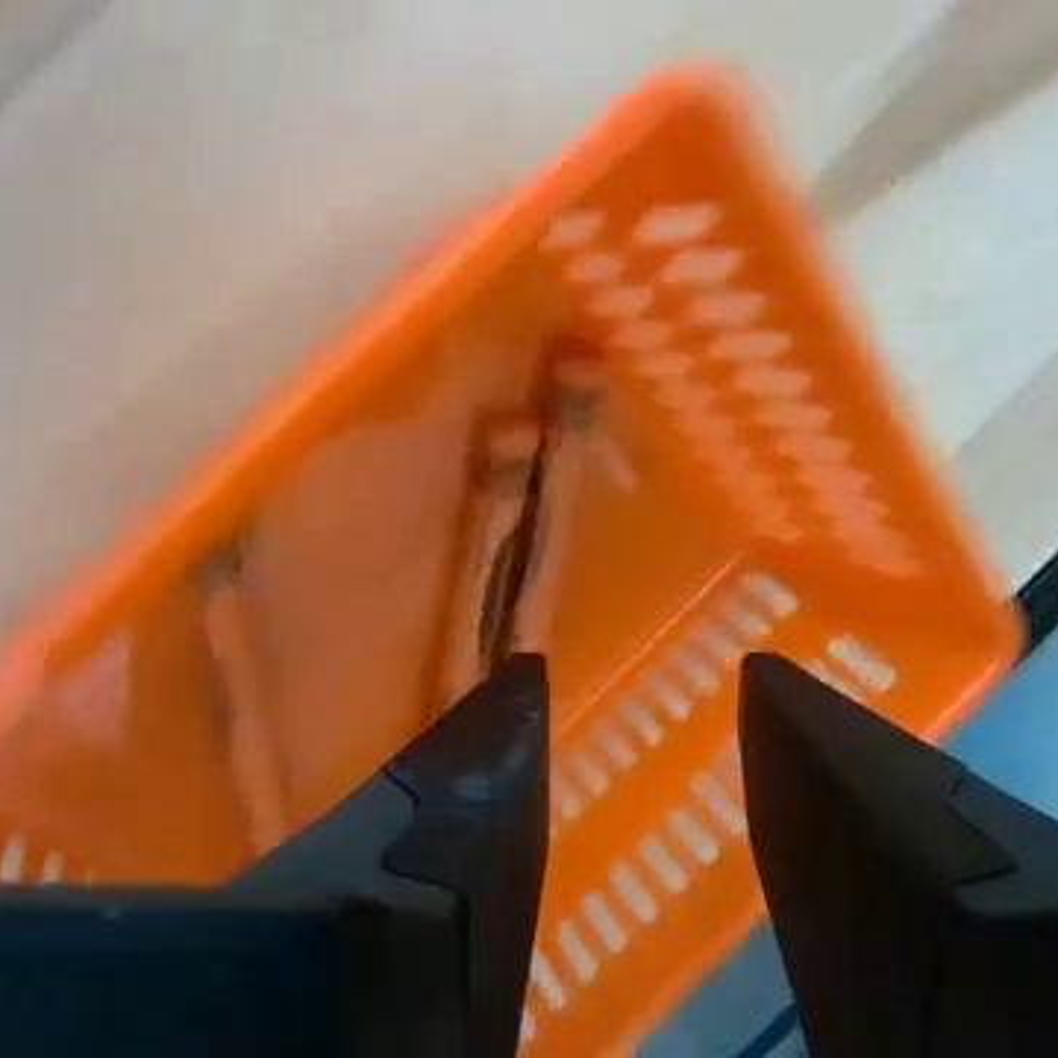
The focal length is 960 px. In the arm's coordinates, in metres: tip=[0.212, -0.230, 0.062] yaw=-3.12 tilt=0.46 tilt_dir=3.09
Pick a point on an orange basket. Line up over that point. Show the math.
Orange basket: at (357, 559)
Going straight down, the gripper lands at: (446, 508)
Gap right in the picture ~ -0.017 m
Gap up in the picture ~ -0.007 m
Picture right, in the arm's axes = (cos(yaw), sin(yaw)) = (cos(-3.12), sin(-3.12)) = (-1.000, -0.022)
Picture up, in the arm's axes = (-sin(yaw), cos(yaw)) = (0.022, -1.000)
Move = gap right * picture right + gap up * picture up = -0.017 * (-1.000, -0.022) + (-0.007) * (0.022, -1.000) = (0.017, 0.007) m
Target = tip + move = (0.212, -0.230) + (0.017, 0.007) = (0.229, -0.223) m
Length of the move = sqrt(0.017**2 + 0.007**2) = 0.018 m
Lined up to begin with (within 0.02 m)? 0.018 < 0.02, so yes
